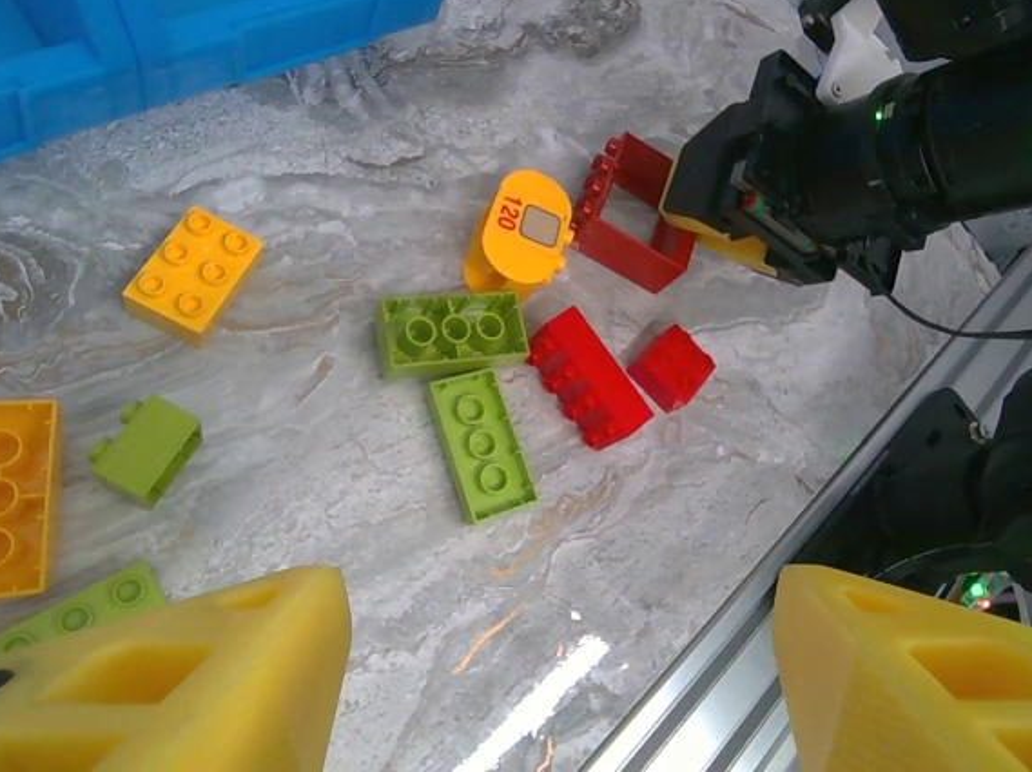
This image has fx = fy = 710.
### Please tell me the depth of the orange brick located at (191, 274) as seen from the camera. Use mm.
279mm

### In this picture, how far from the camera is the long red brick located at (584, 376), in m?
0.323m

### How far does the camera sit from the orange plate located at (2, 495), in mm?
230mm

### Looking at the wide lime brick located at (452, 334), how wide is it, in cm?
3.6cm

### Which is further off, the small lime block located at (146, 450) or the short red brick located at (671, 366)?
the short red brick

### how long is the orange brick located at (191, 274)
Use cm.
4.8cm

